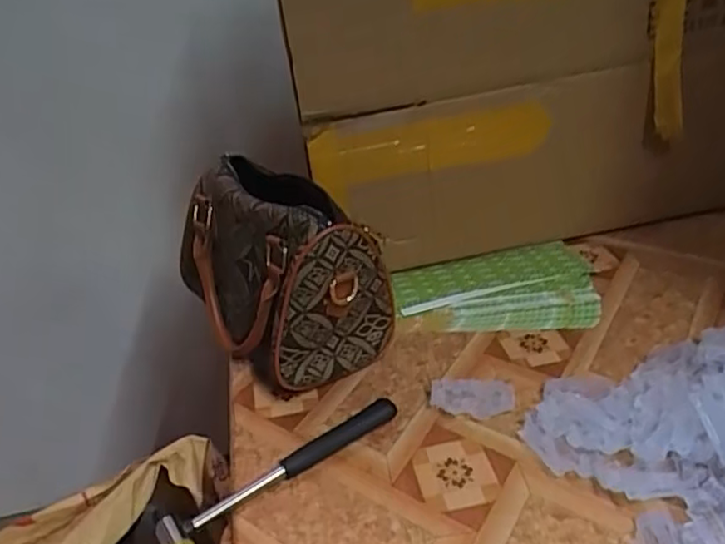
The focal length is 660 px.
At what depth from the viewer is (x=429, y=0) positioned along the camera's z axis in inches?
27.09

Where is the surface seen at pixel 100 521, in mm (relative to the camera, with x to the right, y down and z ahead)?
(-254, 241, 628)

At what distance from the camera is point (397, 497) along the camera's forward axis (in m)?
0.50

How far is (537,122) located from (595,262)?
0.17m

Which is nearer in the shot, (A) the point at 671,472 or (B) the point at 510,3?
(A) the point at 671,472

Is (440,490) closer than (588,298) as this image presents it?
Yes

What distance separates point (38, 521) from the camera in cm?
65.2

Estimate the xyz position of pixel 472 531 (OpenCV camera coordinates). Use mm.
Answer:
(77, 182, 463)

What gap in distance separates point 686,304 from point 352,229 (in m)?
0.36

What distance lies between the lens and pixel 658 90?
74.0cm

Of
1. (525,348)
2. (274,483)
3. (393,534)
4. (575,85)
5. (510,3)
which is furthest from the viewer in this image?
(510,3)

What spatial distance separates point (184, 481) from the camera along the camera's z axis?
661mm

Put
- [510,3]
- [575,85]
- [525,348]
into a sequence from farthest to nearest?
[510,3] → [575,85] → [525,348]

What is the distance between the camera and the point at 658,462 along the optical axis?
0.48 metres

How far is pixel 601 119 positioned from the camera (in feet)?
2.46

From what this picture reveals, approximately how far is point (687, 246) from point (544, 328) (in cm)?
24.6

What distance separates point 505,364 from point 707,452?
7.45 inches

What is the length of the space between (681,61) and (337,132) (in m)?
0.39

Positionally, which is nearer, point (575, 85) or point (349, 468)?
point (349, 468)

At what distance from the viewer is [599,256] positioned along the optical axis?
0.78m

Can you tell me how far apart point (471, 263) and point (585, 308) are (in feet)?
0.49

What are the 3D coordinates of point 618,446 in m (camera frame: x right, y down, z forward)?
(0.191, 0.130, 0.497)

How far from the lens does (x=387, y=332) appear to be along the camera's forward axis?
643 millimetres
